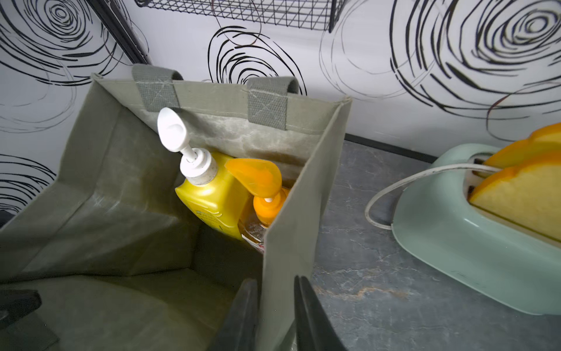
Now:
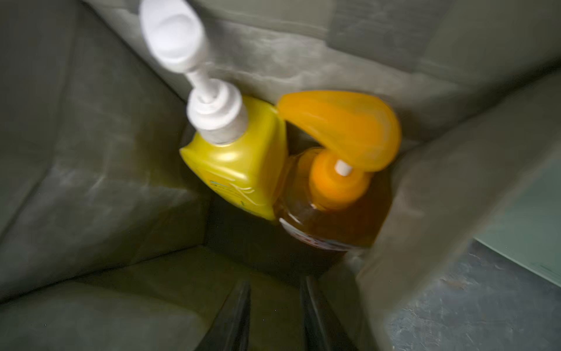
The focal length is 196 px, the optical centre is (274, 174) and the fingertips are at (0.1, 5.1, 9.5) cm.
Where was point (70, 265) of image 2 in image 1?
[86, 259]
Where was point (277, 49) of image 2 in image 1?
[226, 124]
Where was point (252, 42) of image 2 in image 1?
[213, 122]
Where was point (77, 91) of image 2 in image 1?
[112, 152]
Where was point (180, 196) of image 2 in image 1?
[171, 222]
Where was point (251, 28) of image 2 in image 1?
[212, 115]
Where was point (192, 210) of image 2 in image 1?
[180, 235]
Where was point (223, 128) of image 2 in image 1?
[200, 175]
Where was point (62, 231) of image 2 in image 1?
[87, 234]
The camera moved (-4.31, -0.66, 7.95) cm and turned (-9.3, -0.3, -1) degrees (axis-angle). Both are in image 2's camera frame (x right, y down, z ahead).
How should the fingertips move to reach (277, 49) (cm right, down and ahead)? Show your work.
Same point in image 1: (226, 124)
Lens distortion: small
Corrected for the turn = (226, 124) rotated by (9.3, 0.3, 1) degrees = (226, 88)
Shift in x = 226 - 277 = -51 px
Pixels from centre = 226 - 274 = -48 px
Depth = (focal length · move right - pixels from centre · move ahead) / shift = (196 · (-4.31) - (-48) · 7.95) / (-51) = (-844.76 - (-381.6)) / (-51) = -463.16 / (-51) = 9.1 cm
Right of the camera ≈ 0.1 cm
Down from the camera ≈ -5.4 cm
Offset = (right, down, depth) - fingertips = (0.1, -5.4, 9.1) - (0.1, 5.1, 9.5) = (0.0, -10.5, -0.4) cm
If I closed now, would that point be between the fingertips? no
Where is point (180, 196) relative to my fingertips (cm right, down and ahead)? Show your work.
Same point in image 1: (171, 222)
Lens distortion: small
Corrected for the turn = (171, 222) rotated by (9.3, 0.3, 1) degrees = (174, 187)
Shift in y = 187 - 196 = -9 px, too small to triangulate
Depth ≈ 21.5 cm
Right of the camera = (x - centre x) · depth / focal length = (180 - 274) · 21.5 / 196 = -10.3 cm
Down from the camera = (y - centre y) · depth / focal length = (196 - 174) · 21.5 / 196 = 2.4 cm
Offset = (right, down, depth) - fingertips = (-10.3, 2.4, 21.5) - (0.1, 5.1, 9.5) = (-10.4, -2.7, 12.0) cm
If I closed now, would that point be between the fingertips? no
